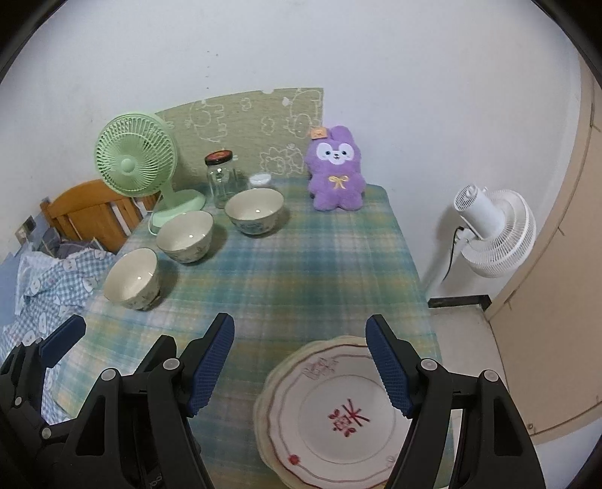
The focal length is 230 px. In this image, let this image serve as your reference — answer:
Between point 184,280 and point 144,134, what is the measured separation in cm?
31.6

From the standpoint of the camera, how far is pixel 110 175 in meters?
0.377

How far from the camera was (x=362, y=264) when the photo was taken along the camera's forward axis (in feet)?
1.391

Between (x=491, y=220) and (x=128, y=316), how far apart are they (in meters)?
0.895

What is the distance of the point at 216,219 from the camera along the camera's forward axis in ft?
1.795

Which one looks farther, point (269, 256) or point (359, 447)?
point (269, 256)

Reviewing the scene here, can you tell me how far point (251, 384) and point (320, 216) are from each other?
1.279 feet

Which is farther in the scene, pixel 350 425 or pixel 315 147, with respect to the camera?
pixel 315 147

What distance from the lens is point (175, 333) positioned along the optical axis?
1.083 ft

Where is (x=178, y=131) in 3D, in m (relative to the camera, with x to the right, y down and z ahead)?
(-0.359, -0.376, 0.546)

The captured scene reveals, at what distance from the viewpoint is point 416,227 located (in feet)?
2.479

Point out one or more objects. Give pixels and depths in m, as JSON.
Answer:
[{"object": "white floor fan", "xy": [493, 233], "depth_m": 0.487}]

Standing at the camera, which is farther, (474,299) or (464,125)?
(474,299)

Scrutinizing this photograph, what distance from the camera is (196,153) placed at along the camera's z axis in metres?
0.602

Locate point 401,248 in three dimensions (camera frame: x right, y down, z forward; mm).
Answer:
(210, -20, 448)

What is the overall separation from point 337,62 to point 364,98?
120 mm

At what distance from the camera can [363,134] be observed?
54.8 centimetres

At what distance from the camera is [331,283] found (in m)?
0.396
